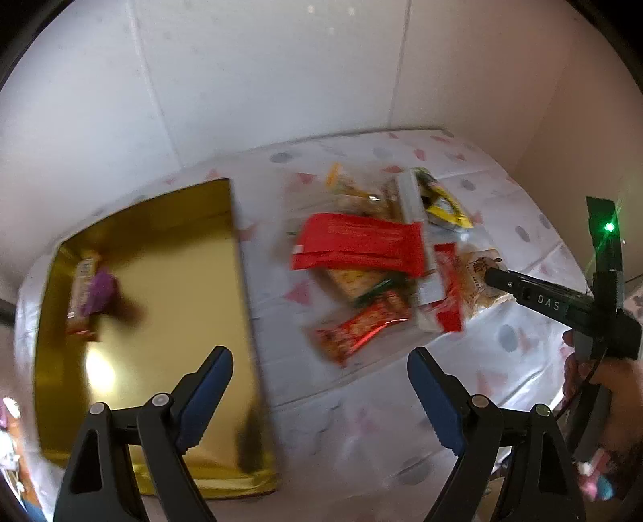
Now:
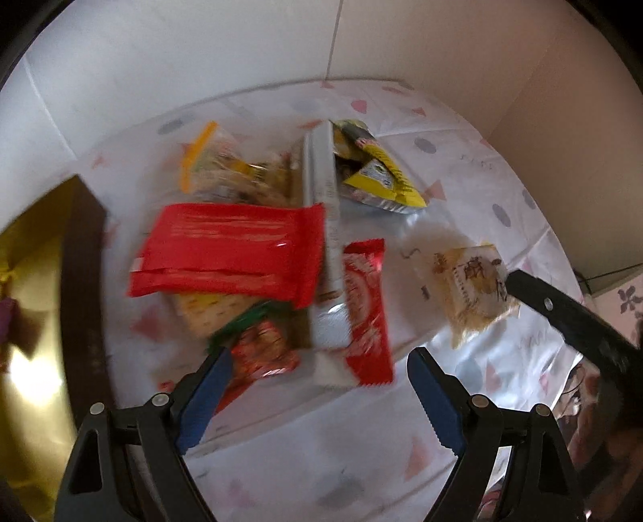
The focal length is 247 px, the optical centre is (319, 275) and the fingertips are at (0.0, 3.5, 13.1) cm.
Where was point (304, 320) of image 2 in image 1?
[414, 288]
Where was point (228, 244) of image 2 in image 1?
[370, 240]
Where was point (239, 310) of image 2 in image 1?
[376, 281]
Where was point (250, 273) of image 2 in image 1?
[388, 257]
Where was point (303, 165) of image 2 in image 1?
[400, 198]
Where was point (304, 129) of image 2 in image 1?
[389, 172]
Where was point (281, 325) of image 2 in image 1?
[400, 292]
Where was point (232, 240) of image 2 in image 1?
[372, 238]
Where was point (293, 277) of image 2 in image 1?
[411, 261]
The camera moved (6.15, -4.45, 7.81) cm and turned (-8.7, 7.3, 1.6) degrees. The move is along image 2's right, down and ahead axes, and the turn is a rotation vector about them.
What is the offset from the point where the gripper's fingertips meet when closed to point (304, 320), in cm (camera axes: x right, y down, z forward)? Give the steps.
Same point in image 1: (414, 288)
Lens distortion: too large to triangulate
Depth ~ 12.4 cm
Right of the camera = (x - centre x) * depth / focal length = (304 - 319) * 12.4 / 247 = -0.8 cm
Down from the camera = (y - centre y) * depth / focal length = (320 - 275) * 12.4 / 247 = 2.3 cm
From the fingertips = (right, down, depth) - fingertips = (-0.8, 2.3, 12.4) - (0.0, 3.5, 13.1) = (-0.8, -1.2, -0.7) cm
Is that point where the fingertips would close? maybe
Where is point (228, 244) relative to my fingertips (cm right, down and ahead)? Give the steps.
Same point in image 1: (370, 240)
Lens distortion: too large to triangulate
Depth ~ 11.5 cm
Right of the camera ~ -4.5 cm
Down from the camera ~ -1.5 cm
From the fingertips = (right, down, depth) - fingertips = (-4.5, -1.5, 11.5) - (0.0, 3.5, 13.1) = (-4.5, -5.0, -1.6) cm
Is that point where the fingertips would close? no
